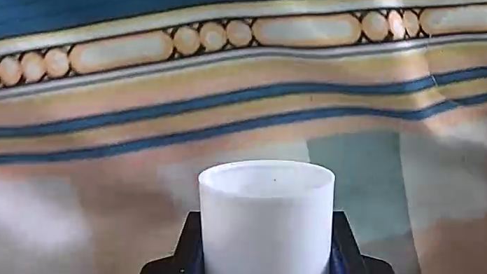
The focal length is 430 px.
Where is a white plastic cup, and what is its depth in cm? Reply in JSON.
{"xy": [266, 211], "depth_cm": 8.6}
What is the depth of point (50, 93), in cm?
11.4
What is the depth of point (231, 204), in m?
0.089
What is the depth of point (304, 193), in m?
0.088
